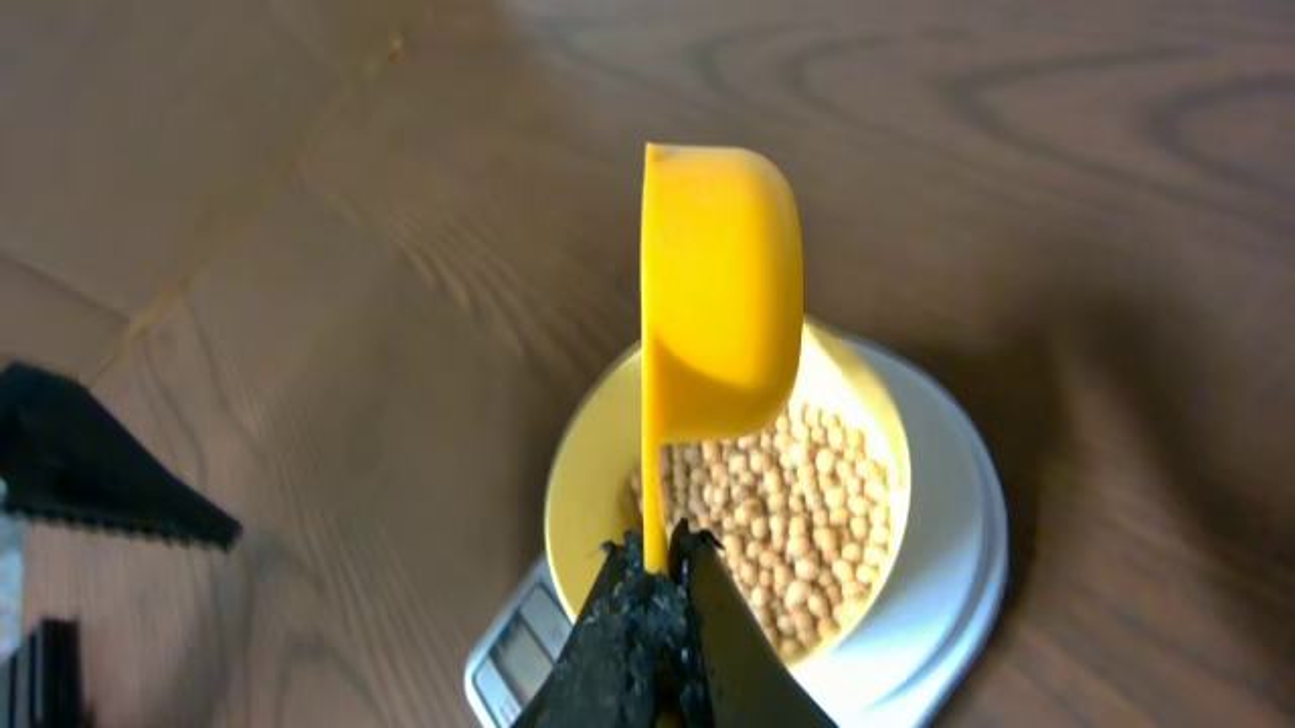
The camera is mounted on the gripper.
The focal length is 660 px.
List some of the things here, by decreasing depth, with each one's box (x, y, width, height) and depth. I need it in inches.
- yellow bowl: [544, 320, 367, 345], 9.2 in
- white kitchen scale: [465, 340, 543, 388], 7.6 in

